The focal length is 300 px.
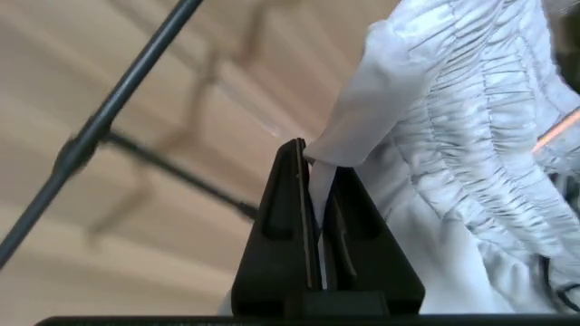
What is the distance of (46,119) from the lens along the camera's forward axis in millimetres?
445

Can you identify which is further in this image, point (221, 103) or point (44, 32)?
point (221, 103)

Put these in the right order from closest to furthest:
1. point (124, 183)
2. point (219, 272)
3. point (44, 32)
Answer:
point (44, 32) < point (124, 183) < point (219, 272)

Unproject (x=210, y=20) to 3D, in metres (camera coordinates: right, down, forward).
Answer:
(-0.132, -0.243, 0.510)

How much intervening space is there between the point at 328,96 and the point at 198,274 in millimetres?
527

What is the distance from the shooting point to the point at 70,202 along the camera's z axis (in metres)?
0.515

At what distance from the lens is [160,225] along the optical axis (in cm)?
61.4

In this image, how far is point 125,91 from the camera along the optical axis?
358 millimetres

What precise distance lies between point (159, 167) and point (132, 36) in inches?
9.04

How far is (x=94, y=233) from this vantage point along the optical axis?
21.57 inches

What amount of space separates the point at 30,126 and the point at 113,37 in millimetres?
181

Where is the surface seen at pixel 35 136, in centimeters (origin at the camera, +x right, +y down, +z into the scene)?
(-37.9, -3.6, 44.3)

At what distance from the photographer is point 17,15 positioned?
15.53 inches

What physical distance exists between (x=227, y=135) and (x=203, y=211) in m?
0.185

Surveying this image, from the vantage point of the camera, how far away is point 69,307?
583mm

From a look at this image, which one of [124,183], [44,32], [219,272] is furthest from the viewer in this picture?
[219,272]

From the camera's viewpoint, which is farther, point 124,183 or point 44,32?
point 124,183

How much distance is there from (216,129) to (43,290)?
440 millimetres

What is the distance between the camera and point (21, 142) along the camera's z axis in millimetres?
437

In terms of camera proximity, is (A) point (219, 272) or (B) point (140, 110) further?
(A) point (219, 272)

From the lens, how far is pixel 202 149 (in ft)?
2.030

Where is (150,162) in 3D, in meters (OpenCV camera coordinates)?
(-0.254, 0.003, 0.550)

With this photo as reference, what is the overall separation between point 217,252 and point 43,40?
1.758 feet
